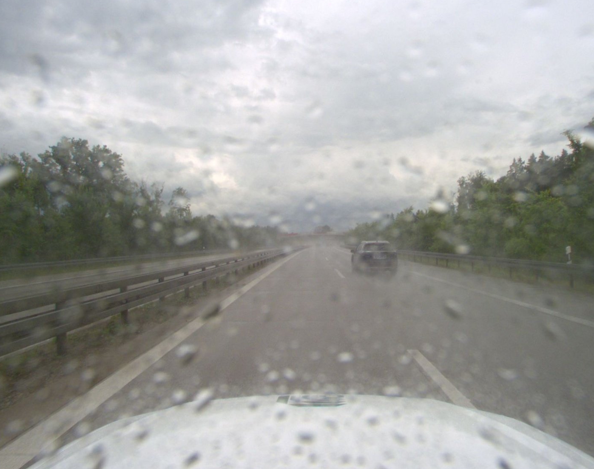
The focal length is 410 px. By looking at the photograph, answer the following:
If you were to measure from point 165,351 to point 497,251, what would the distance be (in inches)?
983

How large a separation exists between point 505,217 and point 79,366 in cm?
2354

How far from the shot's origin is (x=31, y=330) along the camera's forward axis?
4.83m

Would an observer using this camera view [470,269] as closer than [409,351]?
No

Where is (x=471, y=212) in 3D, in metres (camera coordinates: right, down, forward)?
(12.94, -1.59, 30.31)

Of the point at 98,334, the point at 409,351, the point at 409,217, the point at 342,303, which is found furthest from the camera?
the point at 409,217

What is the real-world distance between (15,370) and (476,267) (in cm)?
2112

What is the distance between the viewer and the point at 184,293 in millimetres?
13618

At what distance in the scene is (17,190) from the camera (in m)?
28.7

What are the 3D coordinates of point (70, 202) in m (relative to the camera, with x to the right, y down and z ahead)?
(-18.85, -2.60, 34.78)

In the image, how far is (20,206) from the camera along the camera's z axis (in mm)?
28268

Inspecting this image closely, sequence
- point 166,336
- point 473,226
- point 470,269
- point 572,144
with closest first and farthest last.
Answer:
point 166,336
point 572,144
point 470,269
point 473,226

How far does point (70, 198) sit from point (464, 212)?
104 feet

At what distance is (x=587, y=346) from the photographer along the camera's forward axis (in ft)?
18.4

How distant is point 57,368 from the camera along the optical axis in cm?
532

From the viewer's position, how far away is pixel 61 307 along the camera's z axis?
19.1ft

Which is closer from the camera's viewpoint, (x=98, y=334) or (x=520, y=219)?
(x=98, y=334)

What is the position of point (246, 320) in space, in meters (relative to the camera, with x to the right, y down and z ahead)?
(-0.98, 1.66, 8.03)

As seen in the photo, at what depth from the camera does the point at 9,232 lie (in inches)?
1028

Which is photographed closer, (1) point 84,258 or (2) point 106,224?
(1) point 84,258

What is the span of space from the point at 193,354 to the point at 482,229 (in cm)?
2580

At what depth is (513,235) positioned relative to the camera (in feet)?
74.4

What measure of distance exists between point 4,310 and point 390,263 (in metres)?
13.8
